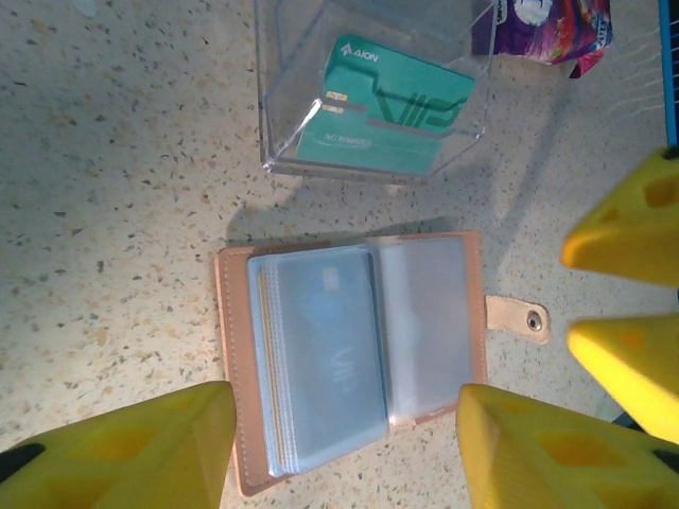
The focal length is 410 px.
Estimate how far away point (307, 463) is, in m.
0.178
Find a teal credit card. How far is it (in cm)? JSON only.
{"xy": [393, 105], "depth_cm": 19.2}
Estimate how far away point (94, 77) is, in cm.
14.8
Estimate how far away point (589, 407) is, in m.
0.372
